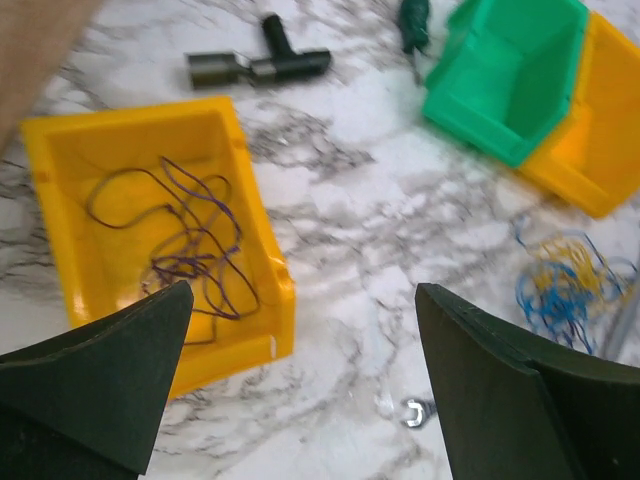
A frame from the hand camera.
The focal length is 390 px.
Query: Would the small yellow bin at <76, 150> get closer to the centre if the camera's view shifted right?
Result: no
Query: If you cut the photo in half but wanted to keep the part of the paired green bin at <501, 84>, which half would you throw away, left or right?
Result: left
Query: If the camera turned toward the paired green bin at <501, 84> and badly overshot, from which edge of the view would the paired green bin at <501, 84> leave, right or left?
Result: left
